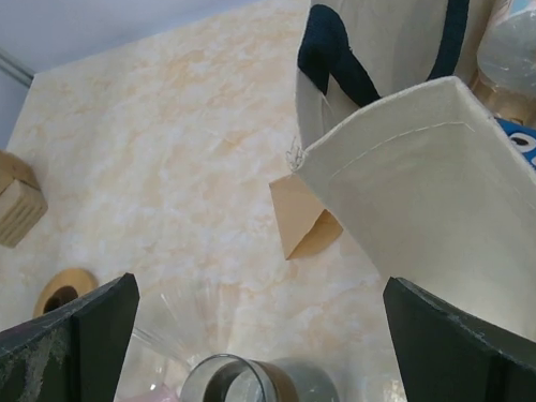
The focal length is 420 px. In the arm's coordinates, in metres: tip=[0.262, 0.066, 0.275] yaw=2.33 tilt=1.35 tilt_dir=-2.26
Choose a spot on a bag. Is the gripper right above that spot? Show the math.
Bag: at (432, 194)
Going straight down, the gripper lands at: (404, 371)
Gap right in the image ≈ 0.058 m
Gap up in the image ≈ 0.071 m
Image right, in the arm's axes = (cos(yaw), sin(yaw)) = (cos(2.33), sin(2.33)) = (-0.688, 0.725)
Image up, in the arm's axes = (-sin(yaw), cos(yaw)) = (-0.725, -0.688)
Move = gap right × image right + gap up × image up = 0.058 × (-0.688, 0.725) + 0.071 × (-0.725, -0.688) = (-0.091, -0.007) m
Target = tip + move = (0.262, 0.066) + (-0.091, -0.007) = (0.171, 0.059) m
Distance to move = √((-0.091)² + (-0.007)²) = 0.091 m
Lined up (within 0.02 m)? 0.091 ≥ 0.02, so no
